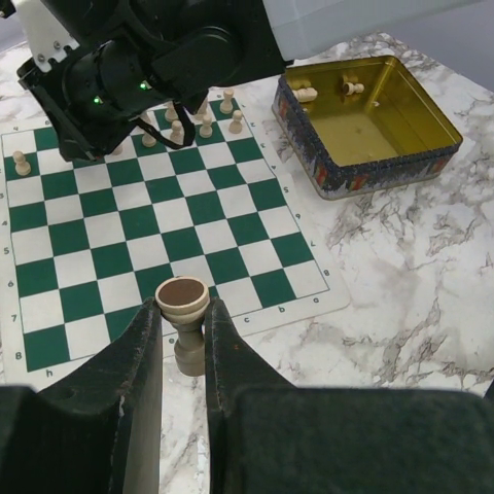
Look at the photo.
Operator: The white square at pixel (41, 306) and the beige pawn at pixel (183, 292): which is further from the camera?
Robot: The white square.
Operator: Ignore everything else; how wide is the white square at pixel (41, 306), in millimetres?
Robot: Around 36 millimetres across.
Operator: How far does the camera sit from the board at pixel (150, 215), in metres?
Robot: Roughly 0.485 metres from the viewpoint.
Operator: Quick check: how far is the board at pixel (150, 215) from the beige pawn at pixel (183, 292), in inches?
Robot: About 13.9 inches apart.
